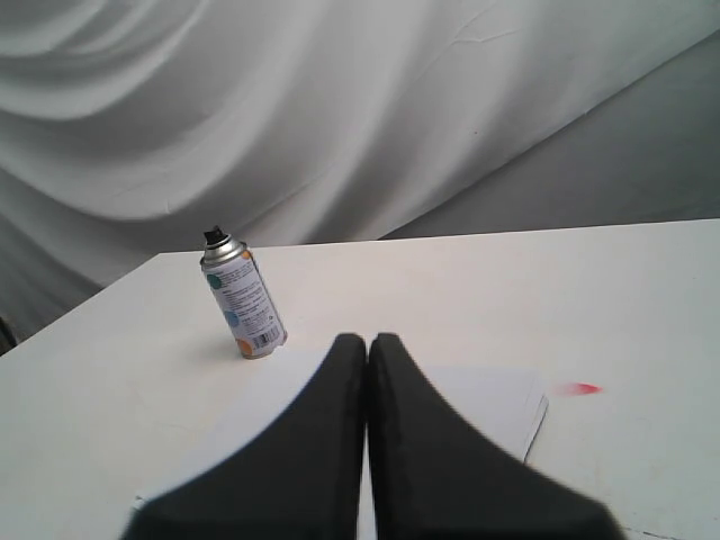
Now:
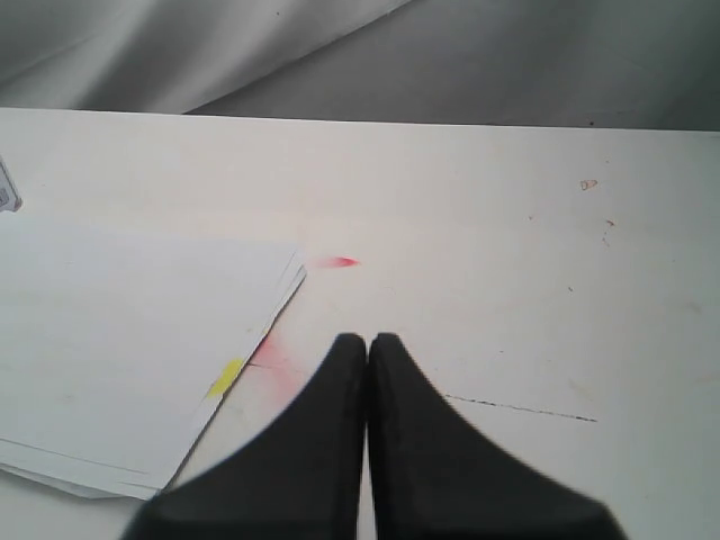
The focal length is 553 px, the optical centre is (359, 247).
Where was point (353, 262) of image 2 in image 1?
[595, 389]
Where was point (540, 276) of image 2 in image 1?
out of view
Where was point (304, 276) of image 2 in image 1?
[546, 406]
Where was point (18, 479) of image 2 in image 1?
out of view
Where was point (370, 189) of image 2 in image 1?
[598, 304]
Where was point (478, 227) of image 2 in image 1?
out of view
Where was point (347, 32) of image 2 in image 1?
[543, 137]
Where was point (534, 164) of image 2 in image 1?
out of view
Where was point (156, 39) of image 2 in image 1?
[370, 172]
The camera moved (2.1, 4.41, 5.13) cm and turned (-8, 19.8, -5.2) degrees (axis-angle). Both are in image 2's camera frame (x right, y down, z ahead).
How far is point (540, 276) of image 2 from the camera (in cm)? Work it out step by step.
Same point in image 1: out of view, so can't triangulate
Depth by eye ≈ 41.0 cm
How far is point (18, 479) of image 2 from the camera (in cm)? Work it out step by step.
Same point in image 1: out of view, so can't triangulate
Depth by eye ≈ 30.2 cm
